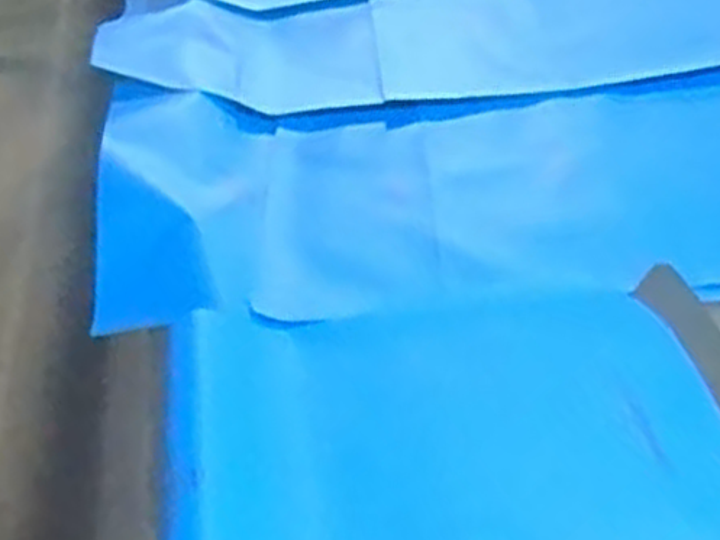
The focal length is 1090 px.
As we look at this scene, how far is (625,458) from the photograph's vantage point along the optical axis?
87.7cm

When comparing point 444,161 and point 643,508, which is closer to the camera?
point 643,508

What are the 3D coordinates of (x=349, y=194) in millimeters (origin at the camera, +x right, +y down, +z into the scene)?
(-11, -83, 1190)

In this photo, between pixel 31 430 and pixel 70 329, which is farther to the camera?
pixel 70 329

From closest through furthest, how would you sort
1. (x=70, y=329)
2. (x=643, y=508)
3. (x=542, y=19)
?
(x=643, y=508), (x=542, y=19), (x=70, y=329)

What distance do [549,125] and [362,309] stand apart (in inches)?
14.29

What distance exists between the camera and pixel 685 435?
2.909 ft

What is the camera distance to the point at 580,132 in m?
1.224

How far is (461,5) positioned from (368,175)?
437 millimetres

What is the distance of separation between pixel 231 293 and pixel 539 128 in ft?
1.395

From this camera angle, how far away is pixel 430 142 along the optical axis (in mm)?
1246

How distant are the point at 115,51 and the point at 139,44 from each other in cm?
4.7

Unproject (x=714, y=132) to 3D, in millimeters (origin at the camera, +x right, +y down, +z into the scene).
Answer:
(382, -148, 1170)

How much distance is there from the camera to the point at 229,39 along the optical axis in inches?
56.81

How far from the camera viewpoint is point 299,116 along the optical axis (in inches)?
51.62

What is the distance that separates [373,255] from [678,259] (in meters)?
0.295

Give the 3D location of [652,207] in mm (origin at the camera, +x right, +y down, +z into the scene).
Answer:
(294, -63, 1094)

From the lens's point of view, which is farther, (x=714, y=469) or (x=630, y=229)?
(x=630, y=229)

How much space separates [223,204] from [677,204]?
18.63 inches

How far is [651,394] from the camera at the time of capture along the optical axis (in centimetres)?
92.2

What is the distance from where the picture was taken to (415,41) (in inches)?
56.80

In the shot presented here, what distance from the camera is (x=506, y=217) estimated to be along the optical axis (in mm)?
1124

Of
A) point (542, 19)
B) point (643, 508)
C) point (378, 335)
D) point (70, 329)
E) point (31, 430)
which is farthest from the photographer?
point (70, 329)
